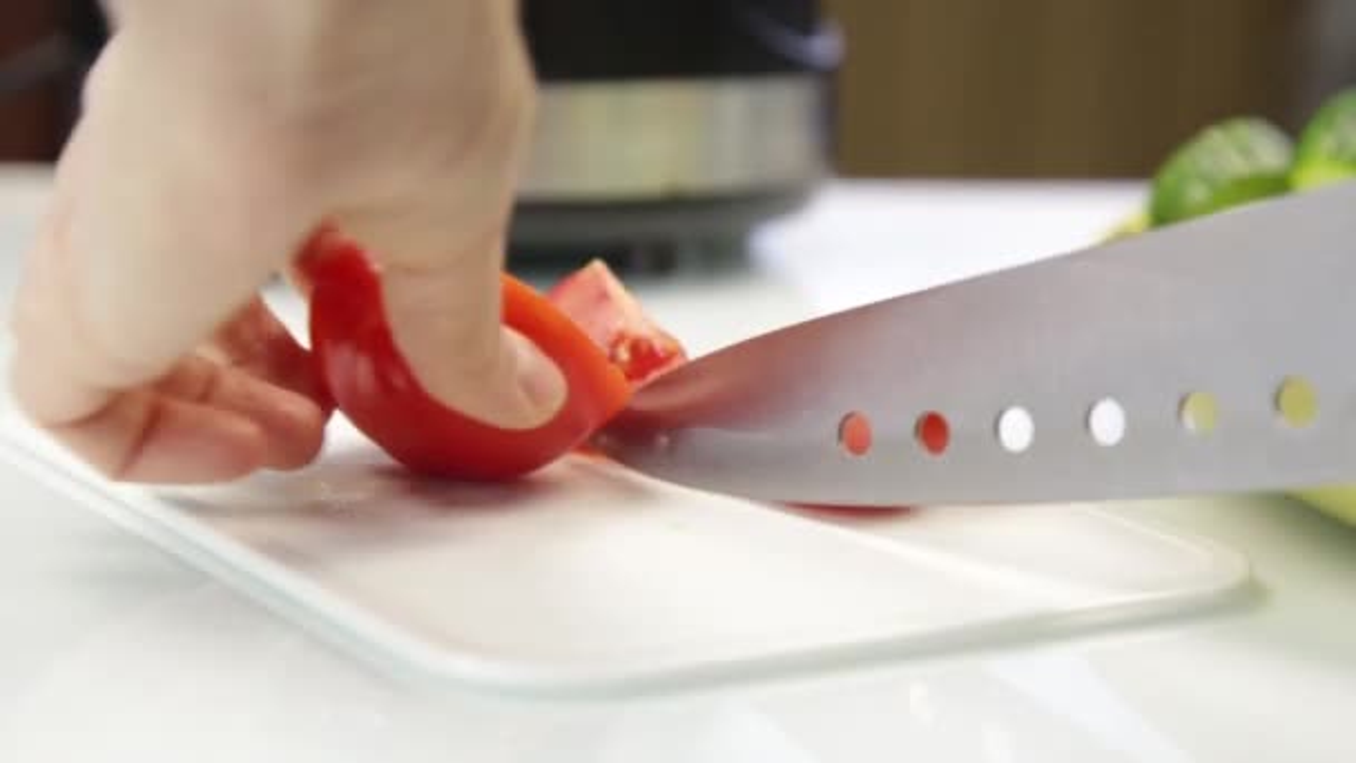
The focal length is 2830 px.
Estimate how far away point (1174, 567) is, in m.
0.592
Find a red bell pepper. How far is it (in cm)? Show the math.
Pixel: (440, 431)
Edges: (315, 355), (676, 364)
Span in pixels = sqrt((676 - 315)^2 + (364 - 355)^2) = 361 px
Physical span: about 8.0 cm
Depth = focal length * physical span / span in pixels = 2830 * 8.0 / 361 = 62.7 cm
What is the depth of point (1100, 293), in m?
0.577
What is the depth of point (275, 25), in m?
0.478
